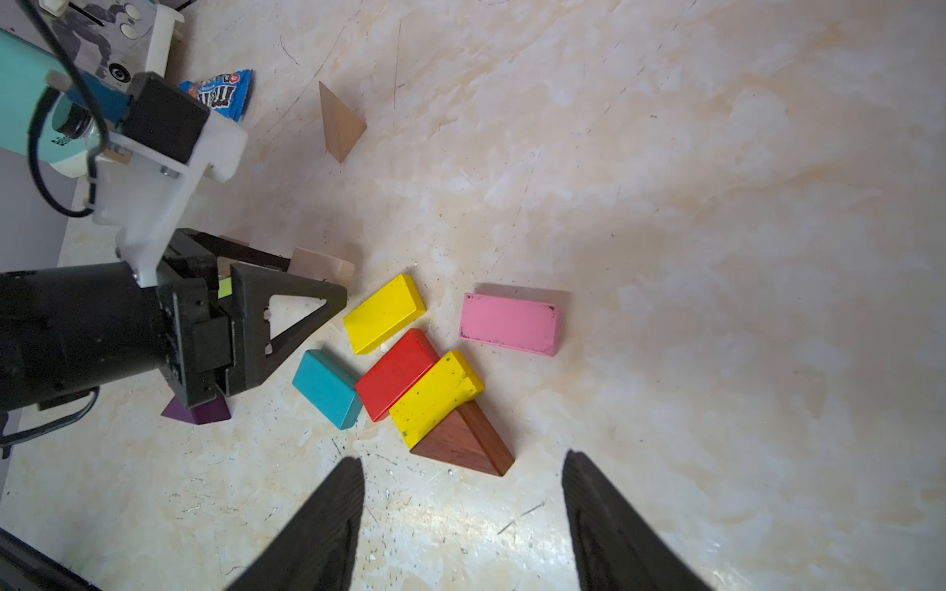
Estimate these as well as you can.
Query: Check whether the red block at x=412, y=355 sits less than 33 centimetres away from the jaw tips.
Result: yes
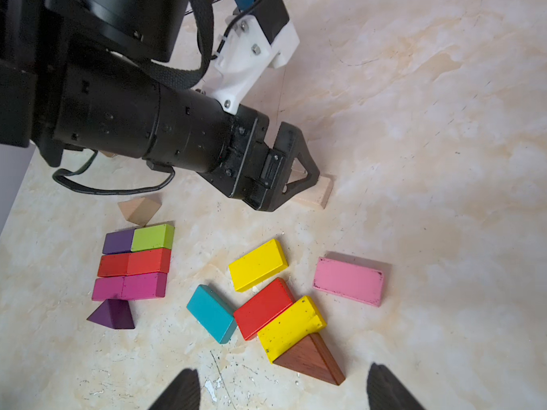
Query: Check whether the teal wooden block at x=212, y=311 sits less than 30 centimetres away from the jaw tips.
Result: yes
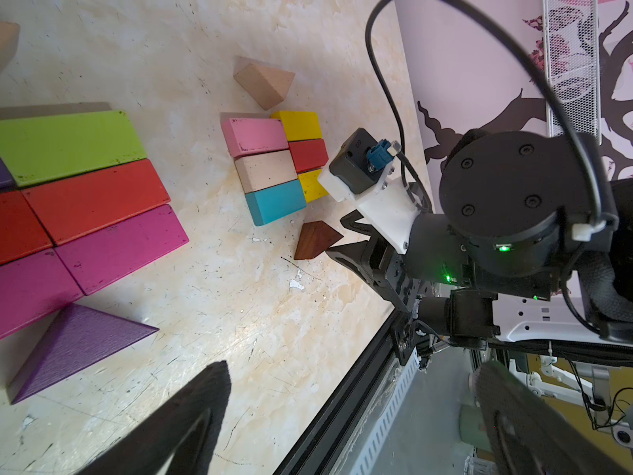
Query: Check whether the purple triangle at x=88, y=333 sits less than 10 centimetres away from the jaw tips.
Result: no
